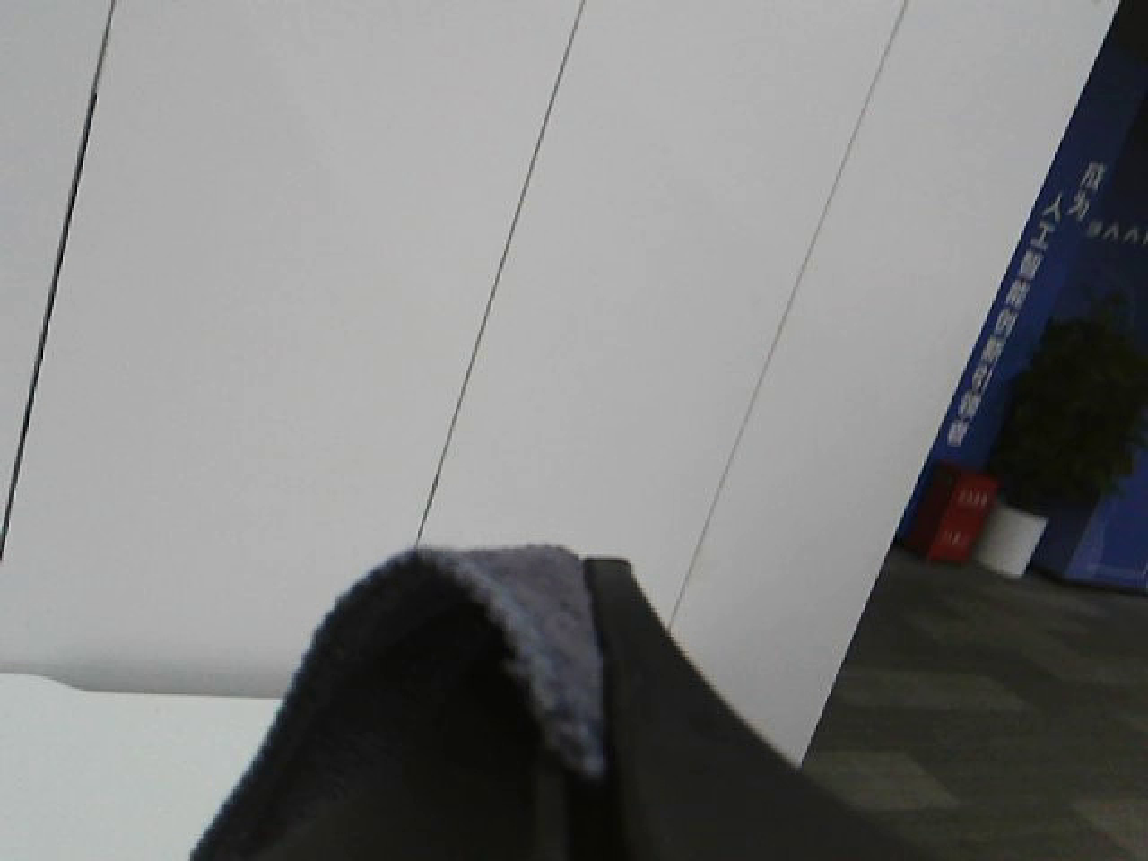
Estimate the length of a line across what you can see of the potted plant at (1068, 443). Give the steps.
Actual size ≈ 147.8 cm
Edge pixels: (1036, 548), (1115, 298)
Size in pixels = √((1115 − 1036)² + (548 − 298)²) = 262 px
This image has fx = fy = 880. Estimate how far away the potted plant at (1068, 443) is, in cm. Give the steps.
Distance = focal length × actual size / size in pixels = 880 × 147.8 / 262 = 496.4 cm
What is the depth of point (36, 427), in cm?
83.7
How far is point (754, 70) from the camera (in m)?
1.00
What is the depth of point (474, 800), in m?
0.07
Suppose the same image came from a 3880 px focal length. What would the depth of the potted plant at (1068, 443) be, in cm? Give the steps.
Distance = focal length × actual size / size in pixels = 3880 × 147.8 / 262 = 2188.8 cm
